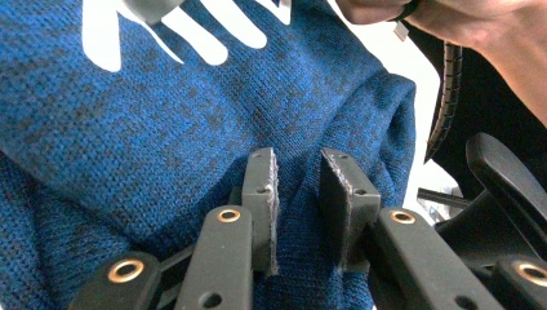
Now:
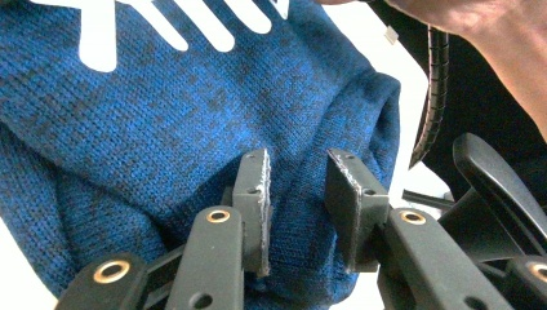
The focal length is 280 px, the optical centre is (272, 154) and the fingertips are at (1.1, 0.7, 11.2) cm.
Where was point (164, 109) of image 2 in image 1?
[166, 123]
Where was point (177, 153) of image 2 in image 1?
[180, 174]
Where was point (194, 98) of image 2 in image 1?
[194, 113]
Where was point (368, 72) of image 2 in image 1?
[379, 75]
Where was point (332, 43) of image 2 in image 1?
[338, 45]
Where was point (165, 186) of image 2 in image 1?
[167, 213]
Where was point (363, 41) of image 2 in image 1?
[372, 40]
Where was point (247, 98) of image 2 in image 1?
[242, 118]
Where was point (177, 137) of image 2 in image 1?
[179, 156]
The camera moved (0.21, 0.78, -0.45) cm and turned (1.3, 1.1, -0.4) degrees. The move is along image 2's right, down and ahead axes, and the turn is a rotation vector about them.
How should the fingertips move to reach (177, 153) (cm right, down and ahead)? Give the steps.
In image 1: (180, 174)
Lens distortion: small
With the camera's turn undone = (180, 174) rotated by (-1.3, -1.1, 0.4) degrees = (174, 180)
Shift in y = 180 - 153 = 27 px
Pixels from centre = 180 - 154 = 26 px
Depth = (focal length * move down - pixels from centre * move ahead) / shift = (280 * 0.78 - 26 * (-0.45)) / 27 = (218.4 - (-11.7)) / 27 = 230.1 / 27 = 8.5 cm
Right of the camera = (x - centre x) * depth / focal length = (177 - 272) * 8.5 / 280 = -2.9 cm
Down from the camera = (y - centre y) * depth / focal length = (153 - 154) * 8.5 / 280 = 0.0 cm
Offset = (right, down, depth) - fingertips = (-2.9, 0.0, 8.5) - (1.1, 0.7, 11.2) = (-4.0, -0.7, -2.7) cm
Is that point where the fingertips would close? maybe
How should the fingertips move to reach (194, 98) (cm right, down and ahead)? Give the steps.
In image 1: (194, 113)
Lens distortion: small
With the camera's turn undone = (194, 113) rotated by (-1.3, -1.1, 0.4) degrees = (189, 119)
Shift in y = 119 - 98 = 21 px
Pixels from centre = 119 - 154 = -35 px
Depth = (focal length * move down - pixels from centre * move ahead) / shift = (280 * 0.78 - (-35) * (-0.45)) / 21 = (218.4 - 15.75) / 21 = 202.65 / 21 = 9.7 cm
Right of the camera = (x - centre x) * depth / focal length = (194 - 272) * 9.7 / 280 = -2.7 cm
Down from the camera = (y - centre y) * depth / focal length = (98 - 154) * 9.7 / 280 = -1.9 cm
Offset = (right, down, depth) - fingertips = (-2.7, -1.9, 9.7) - (1.1, 0.7, 11.2) = (-3.8, -2.6, -1.5) cm
Is that point where the fingertips would close? no
